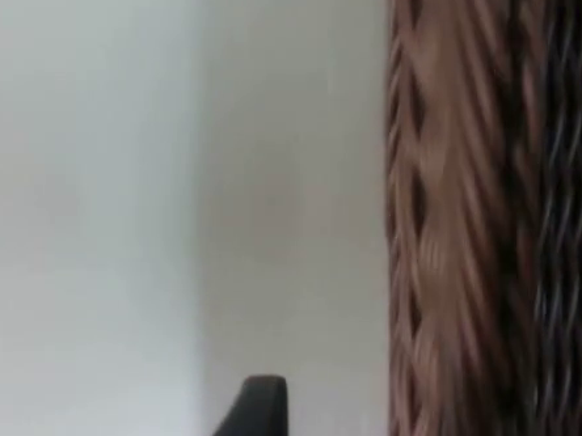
pixel x=496, y=244 distance from lens: 0.14 m
measured depth of pixel x=362, y=305: 0.20 m
pixel x=513, y=25 depth value: 0.14 m
pixel x=557, y=12 camera depth: 0.21 m
straight-line distance pixel x=77, y=295 to pixel x=362, y=305: 0.07 m
depth at pixel x=304, y=106: 0.20 m
pixel x=265, y=280 range from camera: 0.19 m
distance camera to pixel x=77, y=295: 0.18 m
